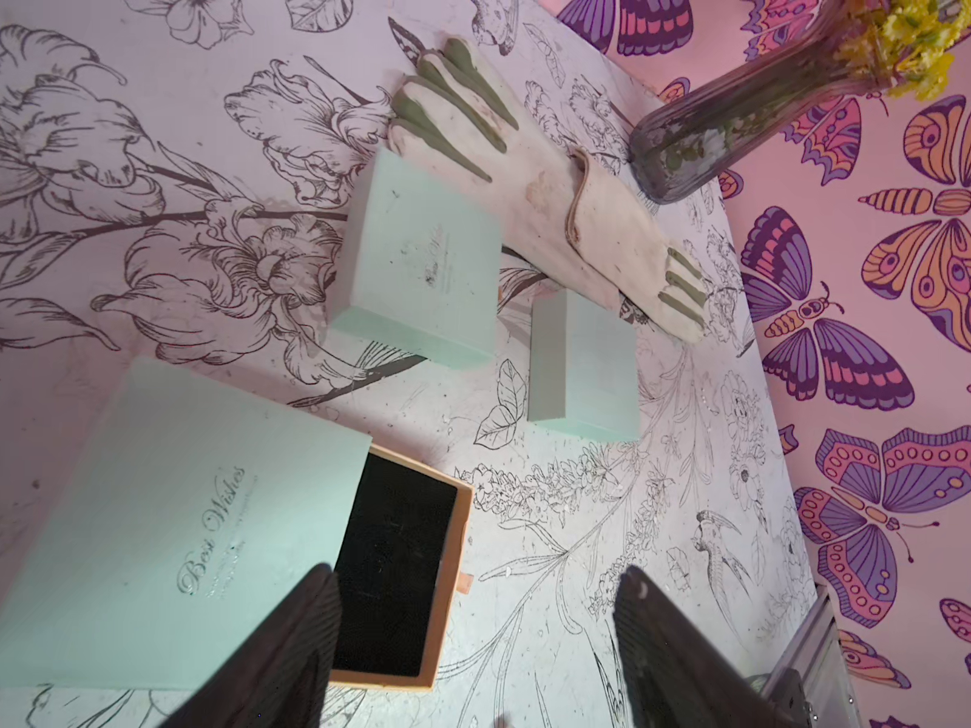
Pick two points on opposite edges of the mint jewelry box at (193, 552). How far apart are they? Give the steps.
Physical size ≈ 15.7 cm
Endpoints: (49, 519), (448, 612)
Size in the image = √((448 - 49)² + (612 - 519)²) = 410 px
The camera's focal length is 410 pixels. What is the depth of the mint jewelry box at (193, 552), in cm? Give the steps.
Distance from the camera = focal length · physical size / size in the image = 410 · 15.7 / 410 = 15.7 cm
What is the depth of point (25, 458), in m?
0.144
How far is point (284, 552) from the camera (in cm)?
15.7
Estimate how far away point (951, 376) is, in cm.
51.4
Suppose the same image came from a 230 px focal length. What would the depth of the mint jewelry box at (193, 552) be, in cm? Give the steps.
Distance from the camera = focal length · physical size / size in the image = 230 · 15.7 / 410 = 8.8 cm
